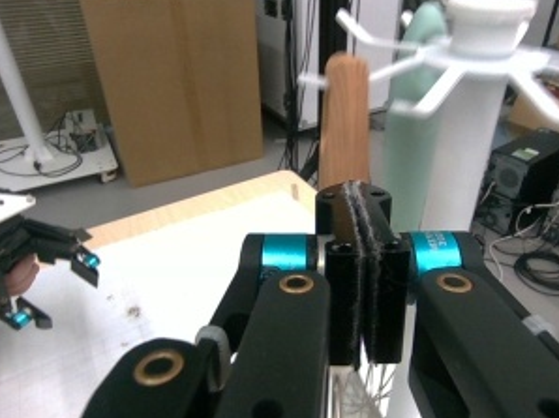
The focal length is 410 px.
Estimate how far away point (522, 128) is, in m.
2.55
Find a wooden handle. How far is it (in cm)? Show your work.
Position in the image: (344, 147)
Edges: (321, 120), (368, 120)
Apparent size = 368 - 321 = 47 px
Actual size ≈ 1.5 cm
Depth = focal length × actual size / apparent size = 410 × 1.5 / 47 = 13.1 cm
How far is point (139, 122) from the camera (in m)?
1.92
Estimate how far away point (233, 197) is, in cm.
83.7
